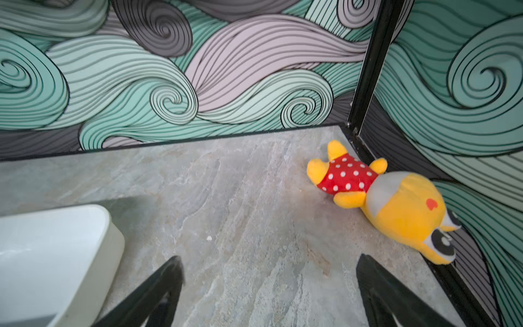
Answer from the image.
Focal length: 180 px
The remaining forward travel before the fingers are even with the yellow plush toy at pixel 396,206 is 13.2 centimetres.
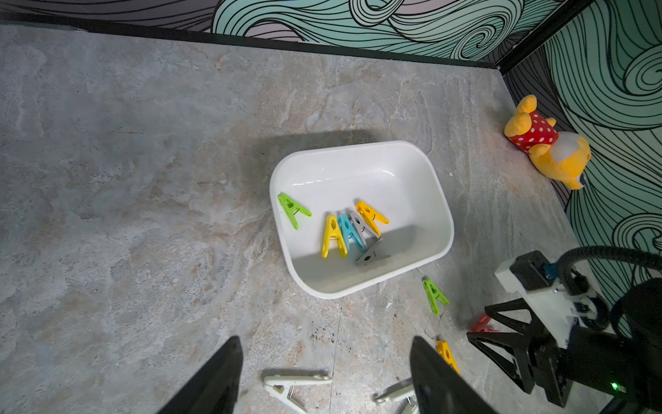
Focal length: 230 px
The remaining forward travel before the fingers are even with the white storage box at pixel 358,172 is 29.4 centimetres.
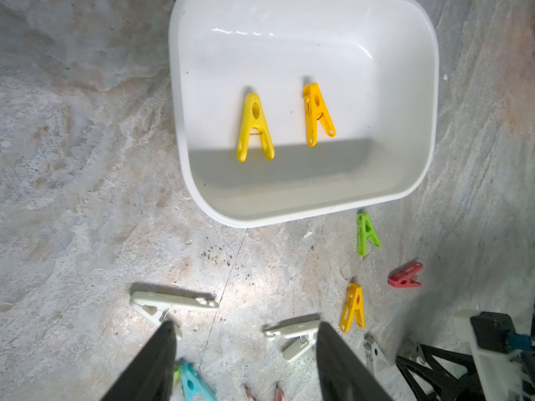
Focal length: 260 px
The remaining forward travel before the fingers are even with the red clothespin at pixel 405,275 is 19.4 centimetres.
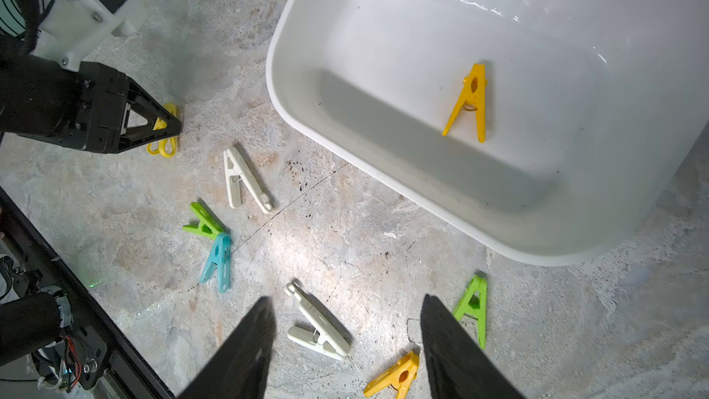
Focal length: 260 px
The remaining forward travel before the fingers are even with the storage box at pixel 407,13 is 19.9 centimetres.
